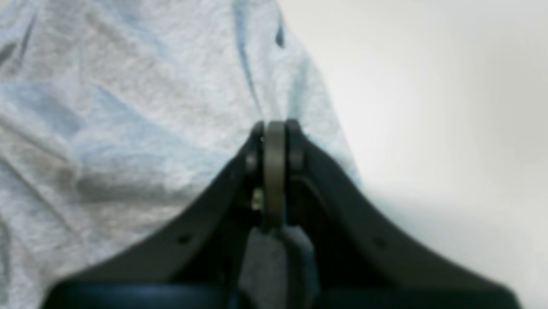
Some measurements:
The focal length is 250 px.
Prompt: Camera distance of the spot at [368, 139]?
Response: 14.4 centimetres or so.

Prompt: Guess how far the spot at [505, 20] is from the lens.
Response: Estimated at 14.7 centimetres.

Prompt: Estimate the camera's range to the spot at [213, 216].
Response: Roughly 6.7 centimetres.

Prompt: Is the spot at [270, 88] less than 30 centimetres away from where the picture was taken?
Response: yes

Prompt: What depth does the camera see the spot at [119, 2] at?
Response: Roughly 19.4 centimetres.

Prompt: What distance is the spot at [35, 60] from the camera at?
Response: Roughly 18.1 centimetres.

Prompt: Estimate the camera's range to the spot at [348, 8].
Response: Maybe 16.4 centimetres.

